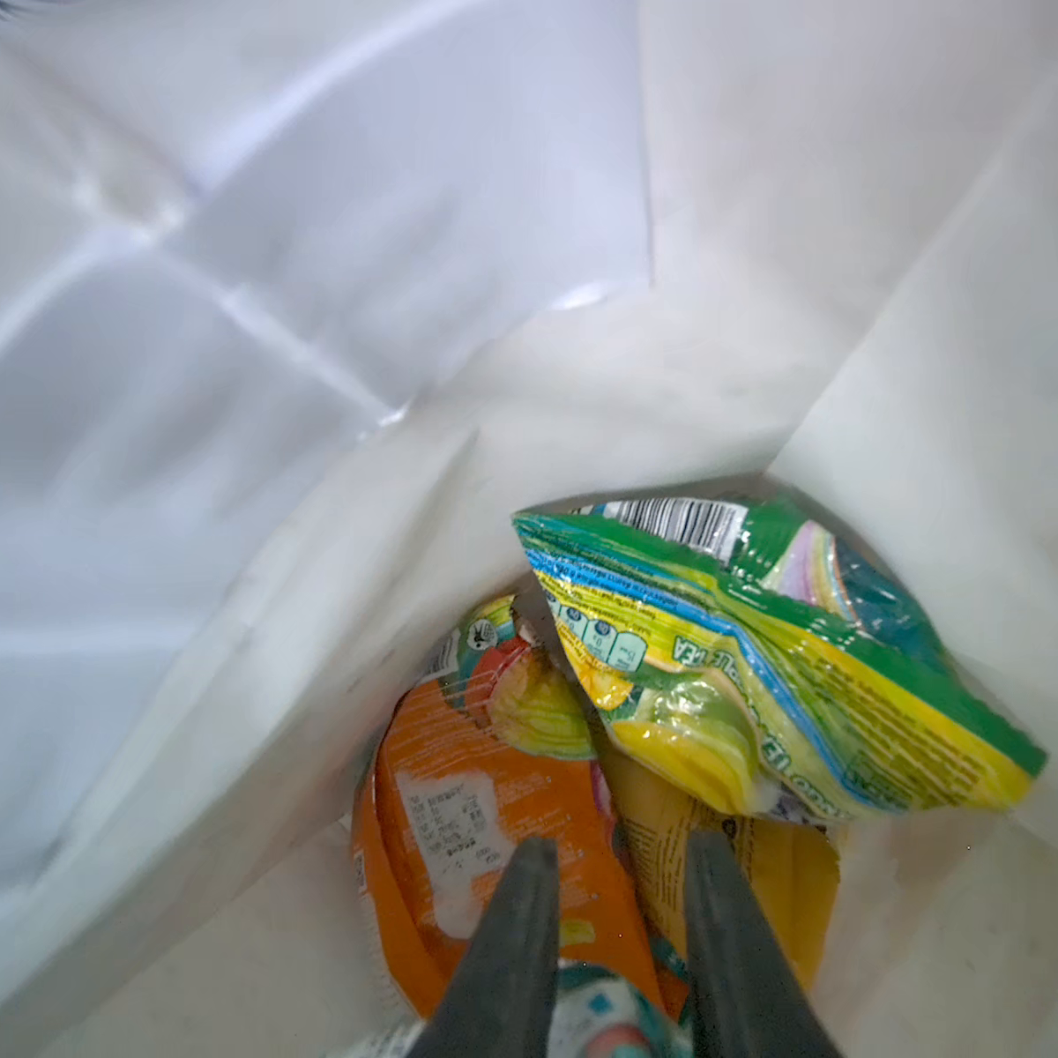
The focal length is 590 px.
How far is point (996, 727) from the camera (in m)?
0.114
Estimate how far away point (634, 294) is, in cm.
7.1
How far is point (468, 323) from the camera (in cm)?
6.7
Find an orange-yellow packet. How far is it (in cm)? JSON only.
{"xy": [486, 773], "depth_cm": 18.9}
